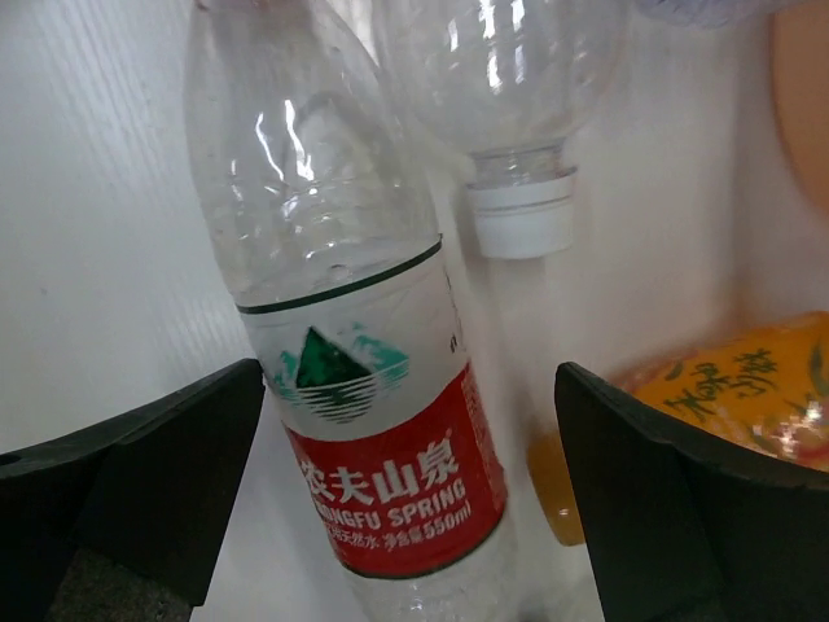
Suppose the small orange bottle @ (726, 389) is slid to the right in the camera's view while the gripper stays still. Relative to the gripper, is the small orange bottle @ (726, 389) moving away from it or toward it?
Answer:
Away from it
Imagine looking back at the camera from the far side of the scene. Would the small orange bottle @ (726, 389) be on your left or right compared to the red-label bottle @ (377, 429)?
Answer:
Left
